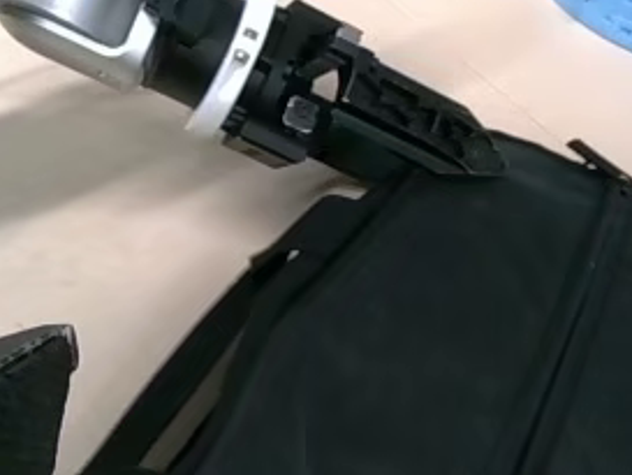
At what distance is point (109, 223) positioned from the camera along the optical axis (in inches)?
14.54

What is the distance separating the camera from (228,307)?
0.33m

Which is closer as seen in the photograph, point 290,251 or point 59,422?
point 59,422

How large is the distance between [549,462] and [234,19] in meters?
0.20

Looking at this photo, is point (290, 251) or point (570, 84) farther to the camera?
point (570, 84)

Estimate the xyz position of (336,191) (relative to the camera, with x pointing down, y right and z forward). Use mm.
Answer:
(-20, 9, 400)

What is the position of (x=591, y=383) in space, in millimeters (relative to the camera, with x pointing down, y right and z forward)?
(48, 91, 299)

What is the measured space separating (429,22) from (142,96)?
0.18 metres

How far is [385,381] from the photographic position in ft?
0.95

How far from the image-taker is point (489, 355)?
302 millimetres

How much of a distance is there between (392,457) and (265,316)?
65 millimetres

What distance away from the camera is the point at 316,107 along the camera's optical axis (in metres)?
0.35

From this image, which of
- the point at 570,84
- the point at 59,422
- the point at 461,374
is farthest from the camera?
the point at 570,84

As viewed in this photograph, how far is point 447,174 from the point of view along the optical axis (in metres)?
0.37

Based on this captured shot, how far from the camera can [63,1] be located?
0.33 meters

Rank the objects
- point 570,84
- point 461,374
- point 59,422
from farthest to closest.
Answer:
point 570,84
point 461,374
point 59,422

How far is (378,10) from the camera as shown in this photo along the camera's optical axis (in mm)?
513

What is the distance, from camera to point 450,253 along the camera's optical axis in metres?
0.33

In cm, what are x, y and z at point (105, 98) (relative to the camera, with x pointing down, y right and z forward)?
(-6.4, -9.8, 42.4)

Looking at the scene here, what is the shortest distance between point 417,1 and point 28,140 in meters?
0.24

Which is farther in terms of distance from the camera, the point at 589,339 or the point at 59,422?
the point at 589,339

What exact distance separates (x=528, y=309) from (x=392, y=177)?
0.08 m
